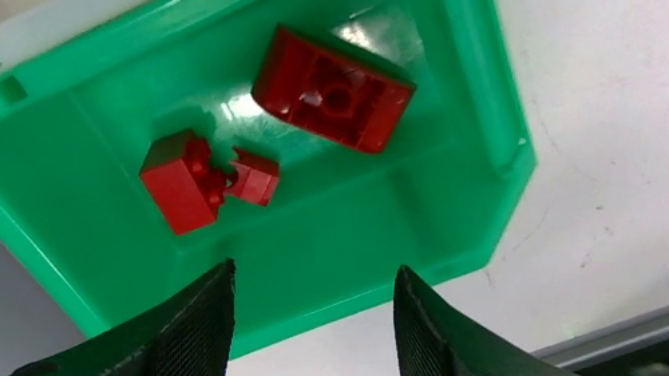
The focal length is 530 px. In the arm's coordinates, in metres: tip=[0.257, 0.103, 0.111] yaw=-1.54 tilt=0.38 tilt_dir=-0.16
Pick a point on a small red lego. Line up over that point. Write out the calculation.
Small red lego: at (185, 188)
Spot straight below the gripper: (306, 142)
Offset right in the picture ~ -0.050 m
Offset up in the picture ~ -0.006 m
Picture right, in the arm's axes = (cos(yaw), sin(yaw)) = (cos(-1.54), sin(-1.54)) = (0.031, -1.000)
Picture up, in the arm's axes = (-sin(yaw), cos(yaw)) = (1.000, 0.031)
Move = offset right * picture right + offset up * picture up = -0.050 * (0.031, -1.000) + (-0.006) * (1.000, 0.031) = (-0.008, 0.050) m
Target = tip + move = (0.257, 0.103) + (-0.008, 0.050) = (0.249, 0.153) m
Distance to move = sqrt((-0.008)**2 + 0.050**2) = 0.051 m
Lined up already (within 0.02 m)? 0.051 >= 0.02, so no
